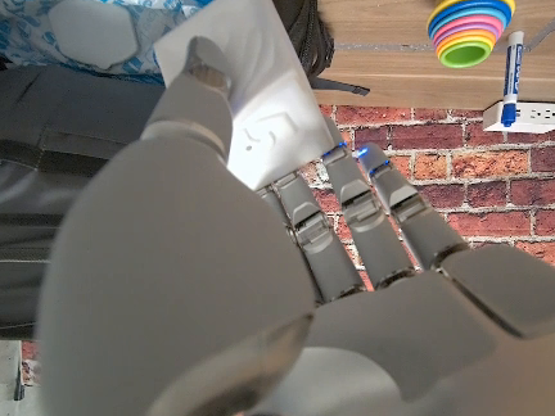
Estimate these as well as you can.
the surface at (540, 55) vs the surface at (504, 193) farther: The surface at (504, 193)
the blue-capped white marker at (514, 64) depth value: 15 inches
camera-to-surface at (299, 26) distance: 10 inches
the surface at (479, 66) camera range: 19 inches
the surface at (9, 62) vs the surface at (445, 199) nearer: The surface at (9, 62)
the surface at (357, 58) camera distance: 20 inches
